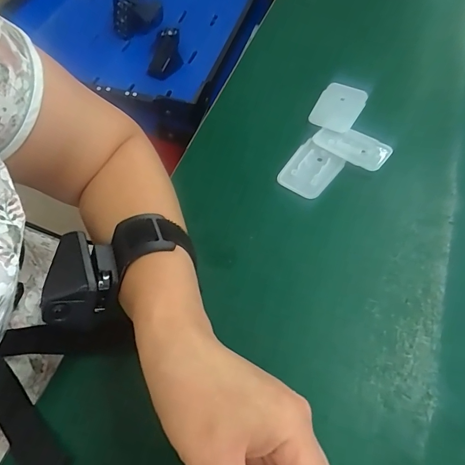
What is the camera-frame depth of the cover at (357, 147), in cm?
35.3
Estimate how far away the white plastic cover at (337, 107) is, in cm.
38.4
